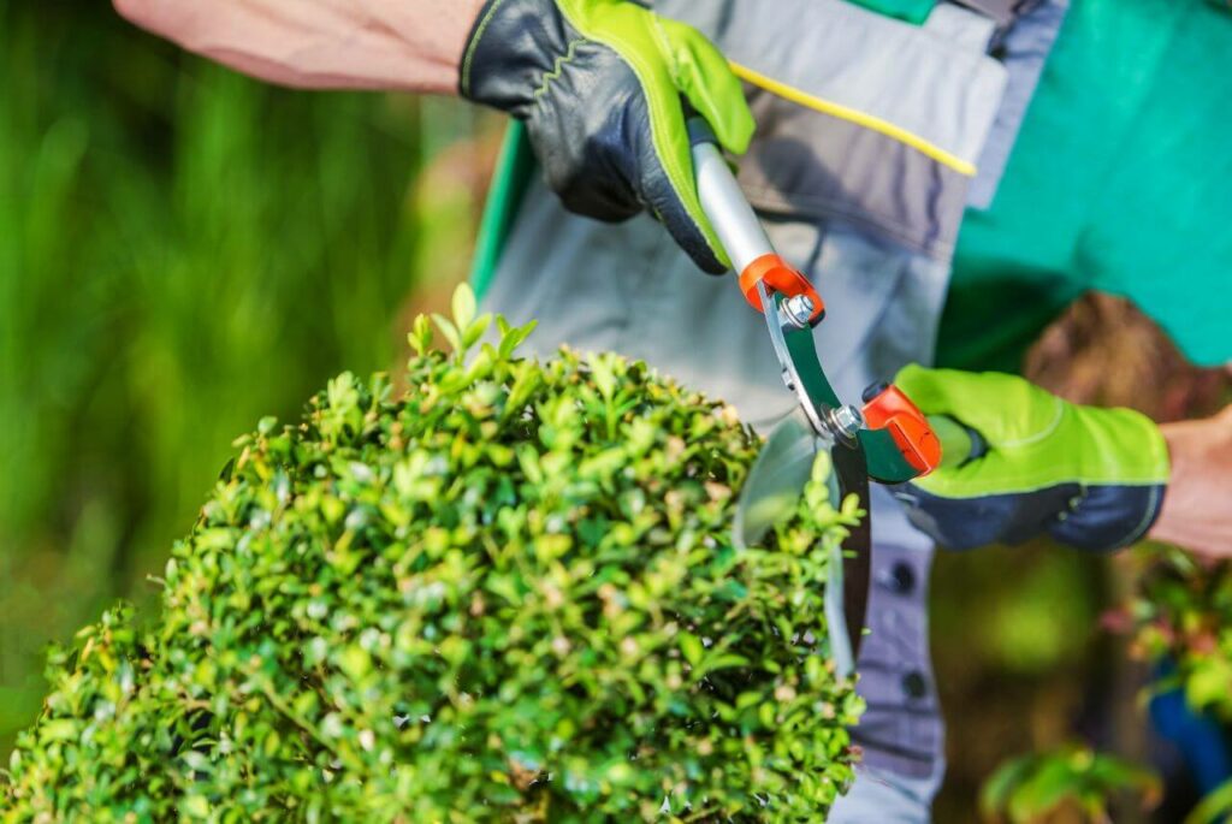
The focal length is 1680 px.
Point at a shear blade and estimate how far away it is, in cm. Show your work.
Location: (780, 507)
Edges: (775, 425), (854, 669)
Size in the image = √((854 - 775)² + (669 - 425)²) = 256 px
True size ≈ 13.9 cm
Distance from the camera = focal length × true size / size in the image = 1680 × 13.9 / 256 = 91.2 cm
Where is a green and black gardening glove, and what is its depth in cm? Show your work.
Location: (1034, 467)
Edges: (899, 385), (1165, 490)
Size in the image = √((1165 - 899)² + (490 - 385)²) = 286 px
True size ≈ 20.8 cm
Distance from the camera = focal length × true size / size in the image = 1680 × 20.8 / 286 = 122.2 cm
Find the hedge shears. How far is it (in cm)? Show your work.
Location: (817, 407)
Edges: (694, 116), (852, 668)
Size in the image = √((852 - 694)² + (668 - 116)²) = 574 px
True size ≈ 33.0 cm
Distance from the camera = focal length × true size / size in the image = 1680 × 33.0 / 574 = 96.6 cm
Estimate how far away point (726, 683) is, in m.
0.91
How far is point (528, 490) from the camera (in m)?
0.87
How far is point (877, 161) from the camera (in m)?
1.27
